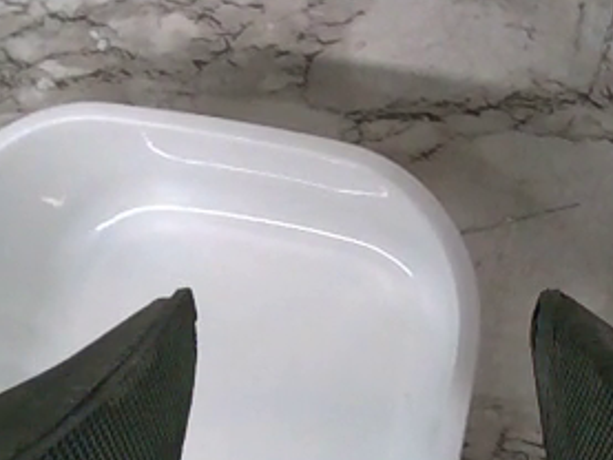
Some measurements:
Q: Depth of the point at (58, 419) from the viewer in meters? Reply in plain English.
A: 0.093 m, roughly.
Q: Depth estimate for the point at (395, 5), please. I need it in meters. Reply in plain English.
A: That's 0.307 m.
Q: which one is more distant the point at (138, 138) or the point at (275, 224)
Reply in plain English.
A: I think the point at (275, 224).
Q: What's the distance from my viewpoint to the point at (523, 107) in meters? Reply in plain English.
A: It's about 0.290 m away.
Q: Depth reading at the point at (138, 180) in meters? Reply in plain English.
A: The point at (138, 180) sits about 0.303 m away.
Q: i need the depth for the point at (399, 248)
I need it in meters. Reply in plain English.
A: The camera is 0.290 m from the point at (399, 248).
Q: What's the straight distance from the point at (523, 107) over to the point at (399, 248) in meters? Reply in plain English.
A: I'd say 0.064 m.
